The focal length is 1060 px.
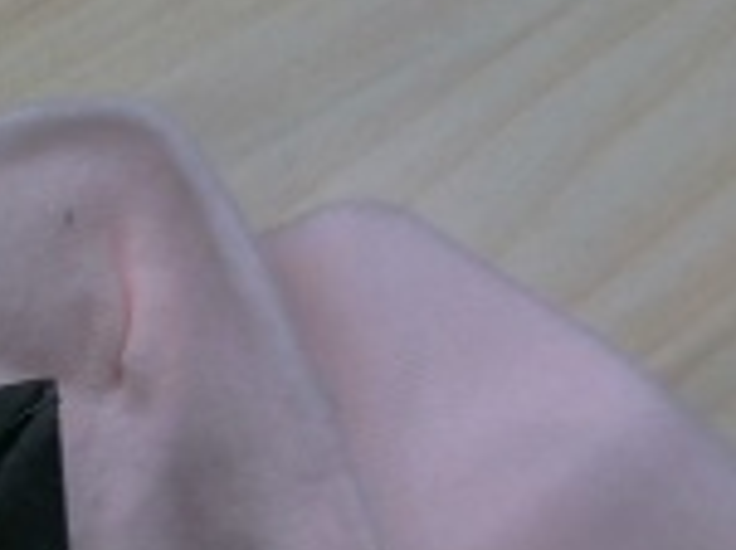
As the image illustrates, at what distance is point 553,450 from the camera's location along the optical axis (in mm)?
118

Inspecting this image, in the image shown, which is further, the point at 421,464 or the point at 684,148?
the point at 684,148

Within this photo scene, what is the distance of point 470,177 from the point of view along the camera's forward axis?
5.77 inches

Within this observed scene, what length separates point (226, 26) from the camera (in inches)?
6.05

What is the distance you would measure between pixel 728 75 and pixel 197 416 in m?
0.101

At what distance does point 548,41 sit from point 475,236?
0.033 meters

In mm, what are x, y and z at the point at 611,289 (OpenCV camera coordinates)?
(32, 2, 141)

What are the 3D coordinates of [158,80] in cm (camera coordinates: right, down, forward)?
(-2.9, -2.6, 14.9)

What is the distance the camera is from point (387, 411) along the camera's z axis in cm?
12.1

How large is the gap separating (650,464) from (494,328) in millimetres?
24

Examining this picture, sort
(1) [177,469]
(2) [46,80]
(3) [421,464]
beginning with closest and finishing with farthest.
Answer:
(1) [177,469]
(3) [421,464]
(2) [46,80]

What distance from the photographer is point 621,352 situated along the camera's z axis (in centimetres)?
13.7

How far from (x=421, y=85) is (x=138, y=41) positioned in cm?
4.0

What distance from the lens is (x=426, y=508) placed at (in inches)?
4.45

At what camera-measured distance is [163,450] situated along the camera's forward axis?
9.5 centimetres

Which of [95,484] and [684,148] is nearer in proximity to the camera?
[95,484]

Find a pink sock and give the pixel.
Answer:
[319, 513]

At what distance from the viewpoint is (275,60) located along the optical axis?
0.152m
